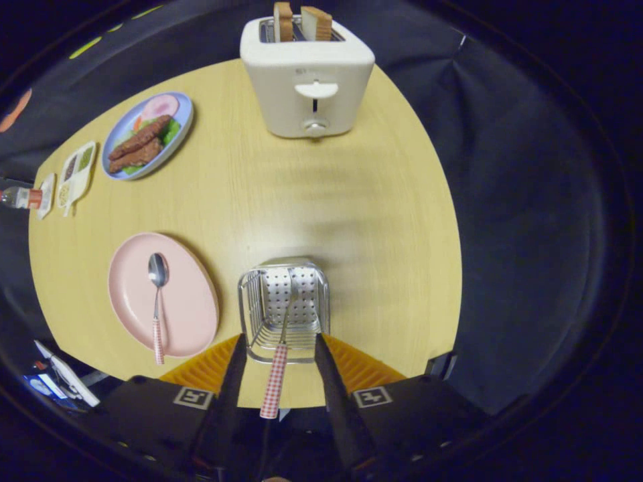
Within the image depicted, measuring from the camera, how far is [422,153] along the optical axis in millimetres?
281

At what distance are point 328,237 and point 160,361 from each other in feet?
1.036

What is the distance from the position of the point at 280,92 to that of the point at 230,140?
0.464 ft

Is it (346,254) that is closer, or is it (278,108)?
(278,108)

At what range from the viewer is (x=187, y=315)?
0.771 ft

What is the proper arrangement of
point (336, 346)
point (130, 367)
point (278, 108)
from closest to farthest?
1. point (336, 346)
2. point (278, 108)
3. point (130, 367)

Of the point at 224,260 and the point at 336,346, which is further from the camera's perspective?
the point at 224,260

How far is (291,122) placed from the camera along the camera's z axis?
0.213 metres

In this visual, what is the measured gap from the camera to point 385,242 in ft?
0.882

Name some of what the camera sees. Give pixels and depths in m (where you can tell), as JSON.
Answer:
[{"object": "white toaster", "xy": [308, 77]}, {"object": "bottle", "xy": [20, 197]}, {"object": "fork", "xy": [276, 374]}, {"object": "small divided sauce tray", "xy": [77, 171]}, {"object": "pink plate", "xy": [191, 304], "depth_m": 0.236}, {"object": "spoon", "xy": [158, 270], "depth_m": 0.224}]

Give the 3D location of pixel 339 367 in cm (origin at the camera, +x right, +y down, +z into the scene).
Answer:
(1.3, 7.6, 9.4)

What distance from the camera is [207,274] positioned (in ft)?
0.754

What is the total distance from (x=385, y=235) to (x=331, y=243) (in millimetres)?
71

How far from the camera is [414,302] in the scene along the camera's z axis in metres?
0.267

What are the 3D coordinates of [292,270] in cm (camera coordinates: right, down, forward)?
(-3.4, 4.0, 25.2)

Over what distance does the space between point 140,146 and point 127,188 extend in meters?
0.088

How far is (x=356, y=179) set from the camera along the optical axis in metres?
0.271

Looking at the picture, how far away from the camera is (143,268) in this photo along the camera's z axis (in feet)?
0.744
